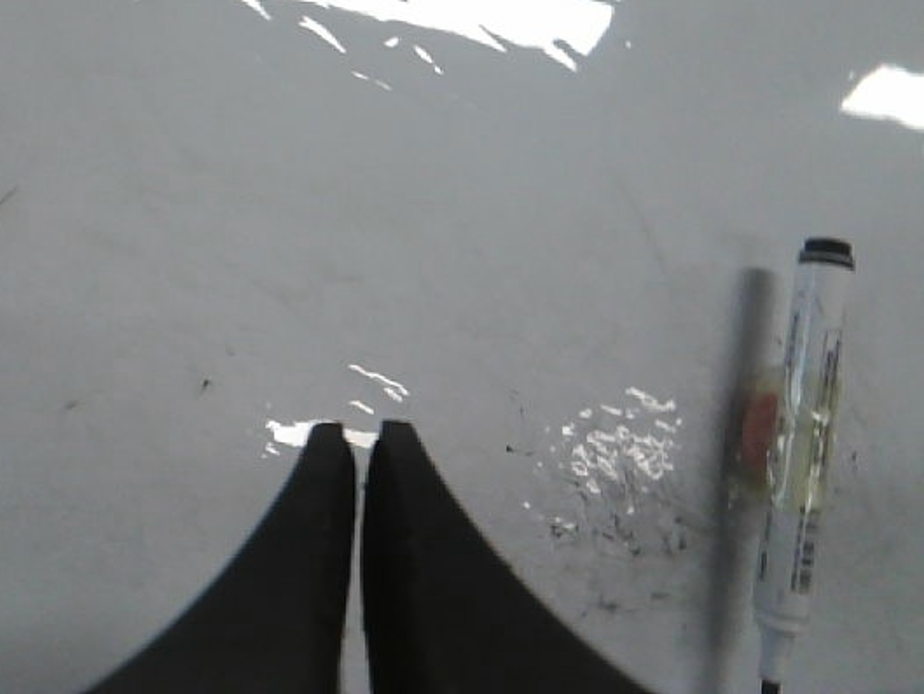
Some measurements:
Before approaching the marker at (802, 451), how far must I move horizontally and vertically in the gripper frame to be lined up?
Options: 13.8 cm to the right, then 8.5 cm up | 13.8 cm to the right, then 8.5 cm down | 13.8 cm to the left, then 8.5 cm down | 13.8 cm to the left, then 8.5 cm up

13.8 cm to the right, then 8.5 cm down

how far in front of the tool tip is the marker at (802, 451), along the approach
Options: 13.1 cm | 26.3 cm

13.1 cm

